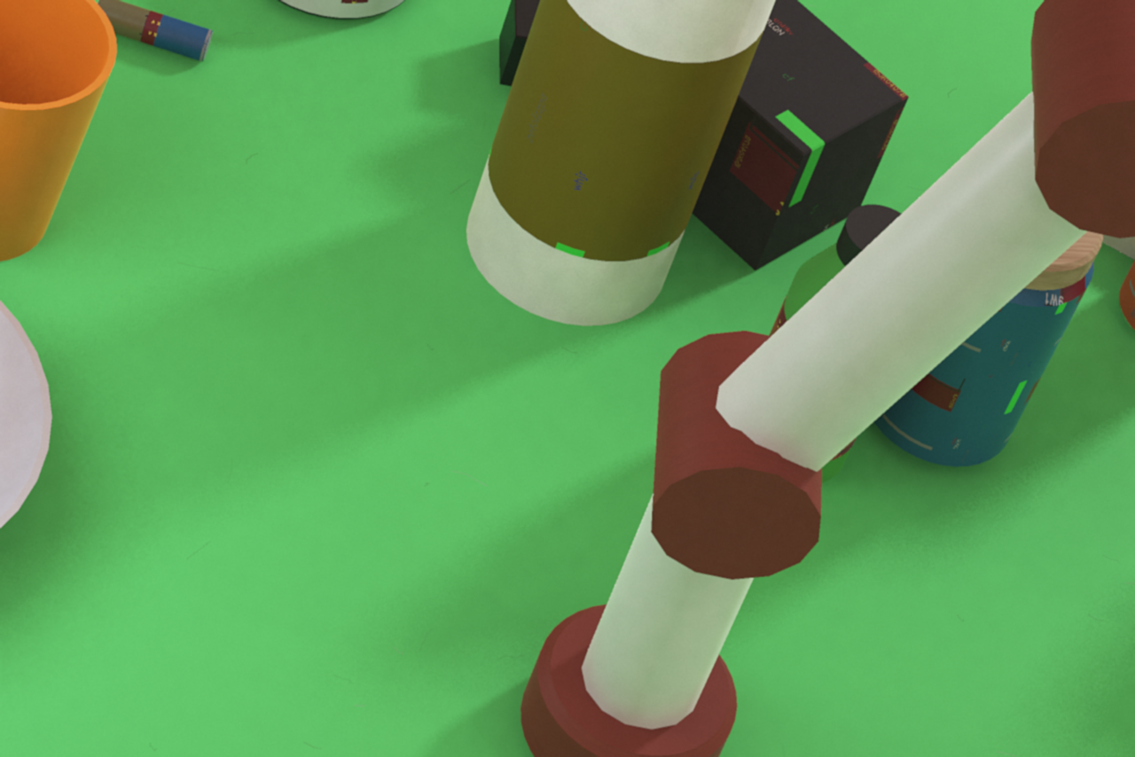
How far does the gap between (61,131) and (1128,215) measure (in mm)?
469

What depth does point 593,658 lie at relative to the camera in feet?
4.595

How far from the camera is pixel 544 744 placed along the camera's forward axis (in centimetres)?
141.1

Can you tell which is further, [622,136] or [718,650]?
[622,136]

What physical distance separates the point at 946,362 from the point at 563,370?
0.158 meters

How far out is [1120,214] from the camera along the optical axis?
3.878 feet

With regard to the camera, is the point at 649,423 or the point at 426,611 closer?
the point at 426,611

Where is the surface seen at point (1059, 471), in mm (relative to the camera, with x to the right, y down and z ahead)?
(208, 39, 1595)

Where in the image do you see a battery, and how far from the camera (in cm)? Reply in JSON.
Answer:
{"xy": [157, 29], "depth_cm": 161.8}

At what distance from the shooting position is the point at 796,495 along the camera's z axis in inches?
50.72

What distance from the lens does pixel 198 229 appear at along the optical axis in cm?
156.3

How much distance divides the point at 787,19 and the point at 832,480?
0.690ft

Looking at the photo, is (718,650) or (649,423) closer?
(718,650)

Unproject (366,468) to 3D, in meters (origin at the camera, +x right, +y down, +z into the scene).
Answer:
(-0.080, 0.036, 1.500)

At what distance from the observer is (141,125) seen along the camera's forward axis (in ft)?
5.233

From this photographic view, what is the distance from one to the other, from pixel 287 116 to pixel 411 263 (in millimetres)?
93

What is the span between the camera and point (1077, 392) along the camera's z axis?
1629 millimetres

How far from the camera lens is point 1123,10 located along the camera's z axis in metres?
1.175
